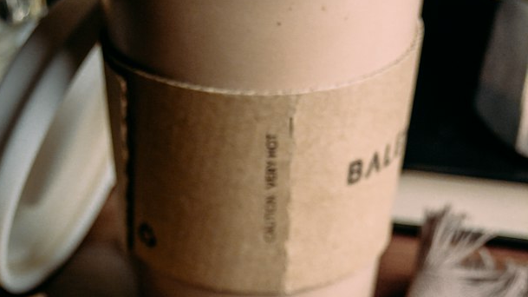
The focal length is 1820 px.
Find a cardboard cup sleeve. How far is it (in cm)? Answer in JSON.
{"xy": [260, 175], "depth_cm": 42.7}
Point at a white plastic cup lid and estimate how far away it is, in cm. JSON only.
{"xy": [41, 149], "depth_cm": 50.1}
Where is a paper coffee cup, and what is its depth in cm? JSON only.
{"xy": [262, 81], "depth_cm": 41.5}
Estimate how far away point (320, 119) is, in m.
0.420
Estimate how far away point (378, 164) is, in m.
0.437
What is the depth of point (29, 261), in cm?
50.8
